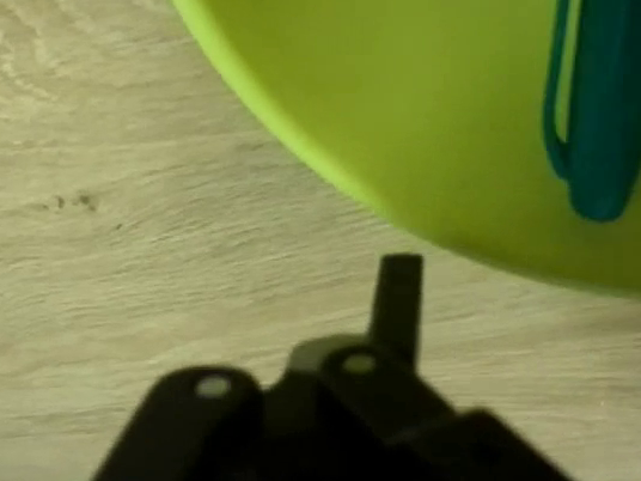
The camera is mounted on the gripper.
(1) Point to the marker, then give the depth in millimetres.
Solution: (632, 50), 143 mm
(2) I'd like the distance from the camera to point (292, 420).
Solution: In camera coordinates, point (292, 420) has a depth of 118 mm.
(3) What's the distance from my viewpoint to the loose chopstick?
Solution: I can't answer that: there isn't a loose chopstick in the photo.
